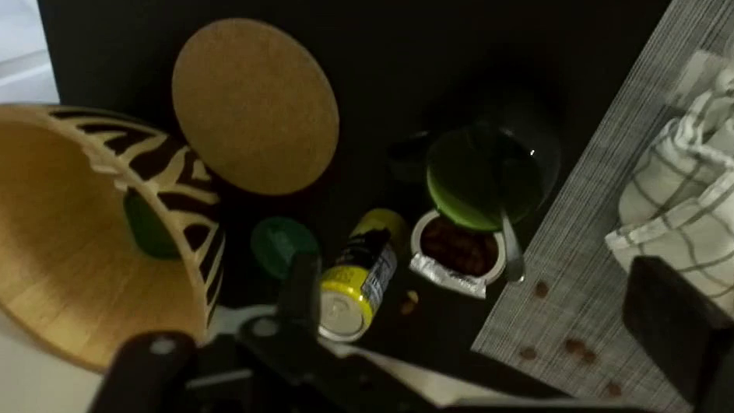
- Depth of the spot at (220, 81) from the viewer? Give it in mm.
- 581 mm.
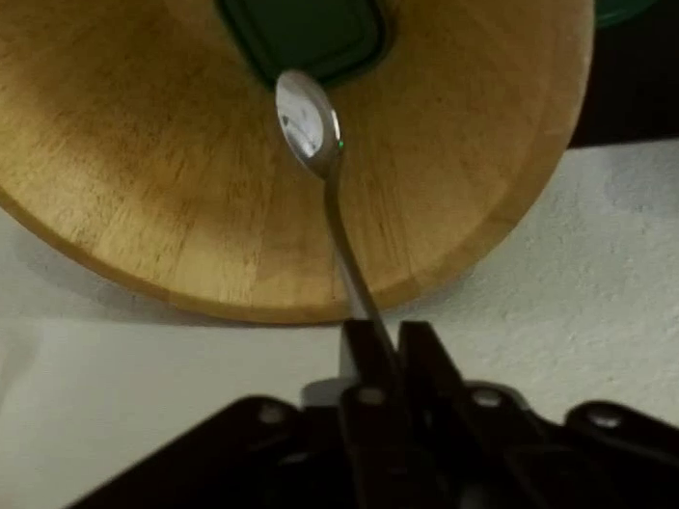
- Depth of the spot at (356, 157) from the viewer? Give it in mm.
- 412 mm.
